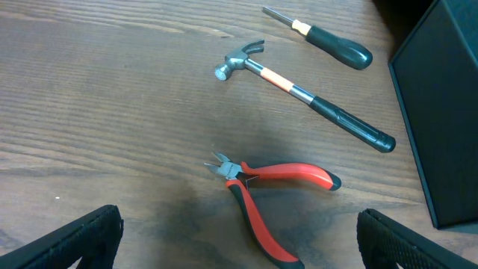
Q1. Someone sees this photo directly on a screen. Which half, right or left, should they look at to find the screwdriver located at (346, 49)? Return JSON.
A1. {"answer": "right"}

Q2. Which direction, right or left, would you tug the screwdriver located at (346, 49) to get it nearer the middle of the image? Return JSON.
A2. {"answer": "left"}

